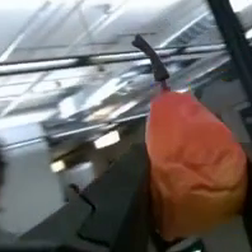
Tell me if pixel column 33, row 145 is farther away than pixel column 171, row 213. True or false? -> True
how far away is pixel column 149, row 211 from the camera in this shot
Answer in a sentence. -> Judging by eye, pixel column 149, row 211 is 9 centimeters from the camera.
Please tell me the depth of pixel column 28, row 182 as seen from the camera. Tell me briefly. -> The depth of pixel column 28, row 182 is 440 centimeters.
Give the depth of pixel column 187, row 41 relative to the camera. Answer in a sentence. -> The picture puts pixel column 187, row 41 at a depth of 441 centimeters.
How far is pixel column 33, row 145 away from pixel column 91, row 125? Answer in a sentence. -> Measured point to point, pixel column 33, row 145 and pixel column 91, row 125 are 65 centimeters apart.
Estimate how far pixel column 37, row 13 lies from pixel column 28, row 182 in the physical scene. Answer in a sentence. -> Pixel column 28, row 182 and pixel column 37, row 13 sit about 191 centimeters from each other.
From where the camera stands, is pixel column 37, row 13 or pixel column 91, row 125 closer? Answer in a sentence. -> Between pixel column 91, row 125 and pixel column 37, row 13, the nearer to the camera turns out to be pixel column 37, row 13.
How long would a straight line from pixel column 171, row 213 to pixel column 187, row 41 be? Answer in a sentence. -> The vector from pixel column 171, row 213 to pixel column 187, row 41 has a length of 447 centimeters.
